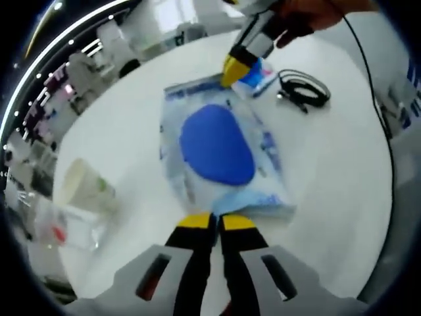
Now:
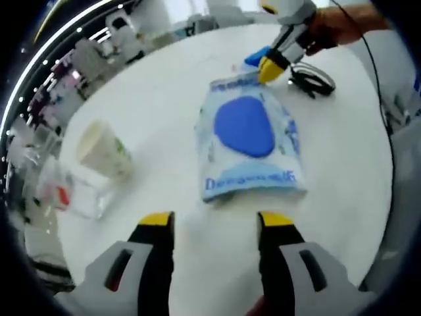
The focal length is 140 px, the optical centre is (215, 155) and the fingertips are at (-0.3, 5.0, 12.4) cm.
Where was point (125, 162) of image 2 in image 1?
[109, 200]
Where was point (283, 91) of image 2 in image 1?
[267, 104]
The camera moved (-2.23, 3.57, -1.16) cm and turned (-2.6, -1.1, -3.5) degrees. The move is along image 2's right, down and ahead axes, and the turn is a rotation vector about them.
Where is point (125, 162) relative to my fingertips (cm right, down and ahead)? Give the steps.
Same point in image 1: (109, 200)
Lens distortion: too large to triangulate
Depth ~ 16.1 cm
Right of the camera ~ -12.1 cm
Down from the camera ~ 0.9 cm
From the fingertips = (right, down, depth) - fingertips = (-12.1, 0.9, 16.1) - (-0.3, 5.0, 12.4) = (-11.8, -4.1, 3.7) cm
If I closed now, would that point be between the fingertips? no
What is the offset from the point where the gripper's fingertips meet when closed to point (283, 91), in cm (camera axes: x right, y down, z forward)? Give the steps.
Same point in image 1: (267, 104)
Lens distortion: too large to triangulate
Depth ~ 22.2 cm
Right of the camera ~ 12.9 cm
Down from the camera ~ -12.2 cm
From the fingertips = (right, down, depth) - fingertips = (12.9, -12.2, 22.2) - (-0.3, 5.0, 12.4) = (13.2, -17.2, 9.8) cm
If I closed now, would that point be between the fingertips? no
